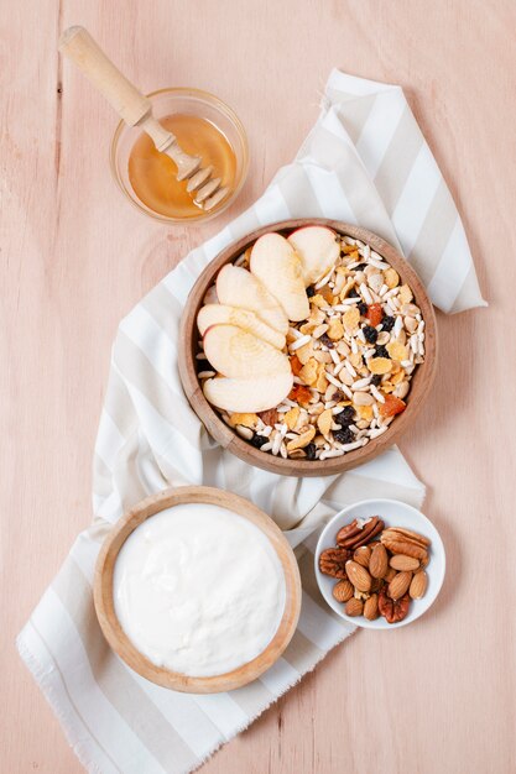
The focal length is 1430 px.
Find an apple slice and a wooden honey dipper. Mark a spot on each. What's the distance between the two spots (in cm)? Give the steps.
Apple slice: at (240, 322), depth ~ 99.5 cm
Wooden honey dipper: at (140, 114), depth ~ 101.1 cm
Gap in the image plane ~ 16.4 cm
Depth gap = 101.1 - 99.5 = 1.6 cm
Total distance = sqrt(gap in the image plane**2 + depth gap**2) = sqrt(16.4**2 + 1.6**2) = 16.5 cm
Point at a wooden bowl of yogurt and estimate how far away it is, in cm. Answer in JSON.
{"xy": [198, 590], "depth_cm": 98.7}
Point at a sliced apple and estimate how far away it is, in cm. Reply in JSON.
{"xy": [248, 392], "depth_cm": 99.5}
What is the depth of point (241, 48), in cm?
109.2
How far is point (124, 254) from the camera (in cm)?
107.5
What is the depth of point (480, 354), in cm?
107.8
